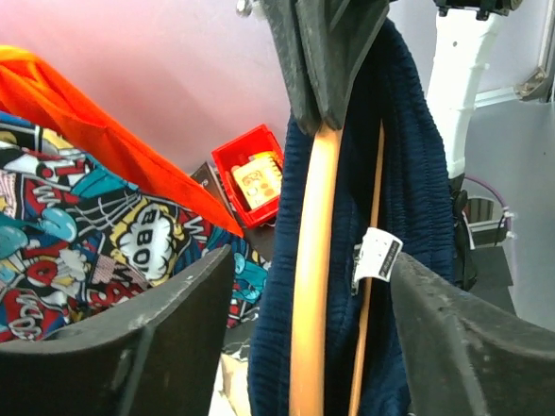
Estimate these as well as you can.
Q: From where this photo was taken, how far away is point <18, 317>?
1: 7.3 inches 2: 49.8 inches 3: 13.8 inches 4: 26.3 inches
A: 4
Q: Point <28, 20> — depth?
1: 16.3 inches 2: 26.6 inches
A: 2
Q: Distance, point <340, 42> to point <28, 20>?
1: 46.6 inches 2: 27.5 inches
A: 2
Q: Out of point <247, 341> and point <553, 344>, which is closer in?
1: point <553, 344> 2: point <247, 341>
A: 1
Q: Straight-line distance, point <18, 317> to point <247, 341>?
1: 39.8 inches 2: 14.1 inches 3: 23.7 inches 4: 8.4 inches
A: 2
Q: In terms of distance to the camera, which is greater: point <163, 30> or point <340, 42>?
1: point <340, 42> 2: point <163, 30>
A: 2
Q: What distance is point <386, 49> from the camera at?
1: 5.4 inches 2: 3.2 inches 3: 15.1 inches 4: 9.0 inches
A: 4
